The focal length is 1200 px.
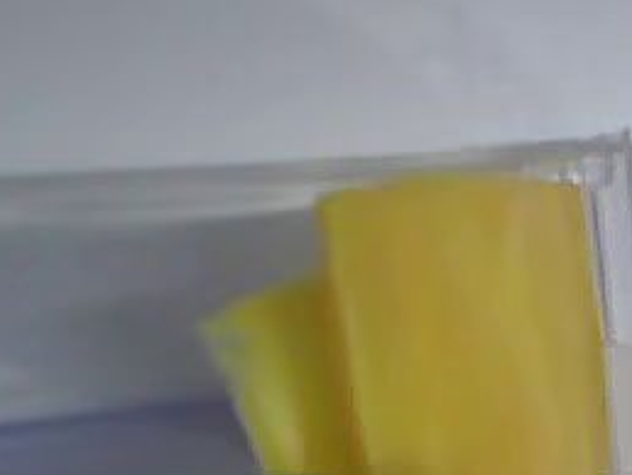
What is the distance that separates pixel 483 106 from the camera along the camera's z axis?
21.9cm

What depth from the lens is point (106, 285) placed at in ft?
0.73

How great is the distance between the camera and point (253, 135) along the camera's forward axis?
0.721 feet

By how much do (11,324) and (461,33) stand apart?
9.6 cm

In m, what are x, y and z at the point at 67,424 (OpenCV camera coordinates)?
(-0.045, 0.034, 0.224)

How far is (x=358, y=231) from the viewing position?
136 mm

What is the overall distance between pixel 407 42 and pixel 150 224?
0.06m

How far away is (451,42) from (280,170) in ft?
0.13

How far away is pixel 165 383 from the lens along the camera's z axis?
22.3cm

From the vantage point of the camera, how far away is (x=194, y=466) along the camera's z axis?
0.735 feet

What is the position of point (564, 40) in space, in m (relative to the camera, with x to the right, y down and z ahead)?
(0.045, -0.036, 0.218)

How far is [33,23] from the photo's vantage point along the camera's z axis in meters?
0.22

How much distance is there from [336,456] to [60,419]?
0.331 ft

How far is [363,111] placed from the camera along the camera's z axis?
219 mm

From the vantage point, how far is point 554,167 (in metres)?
0.22

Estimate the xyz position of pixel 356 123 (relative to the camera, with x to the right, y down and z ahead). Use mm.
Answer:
(7, -21, 219)
